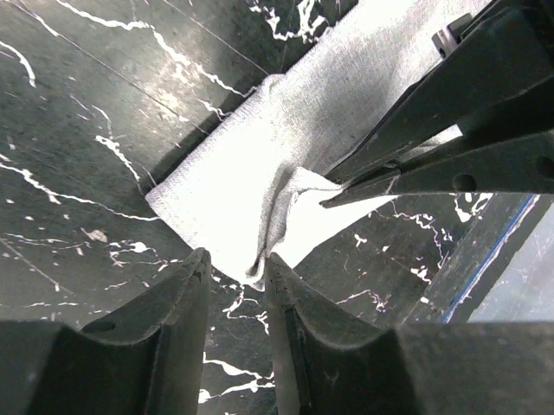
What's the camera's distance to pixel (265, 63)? 18.7 cm
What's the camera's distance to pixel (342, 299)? 30.3 cm
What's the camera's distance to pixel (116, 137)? 16.0 cm
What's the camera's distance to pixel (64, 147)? 15.0 cm
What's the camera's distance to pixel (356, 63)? 20.8 cm
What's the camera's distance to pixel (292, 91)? 19.5 cm
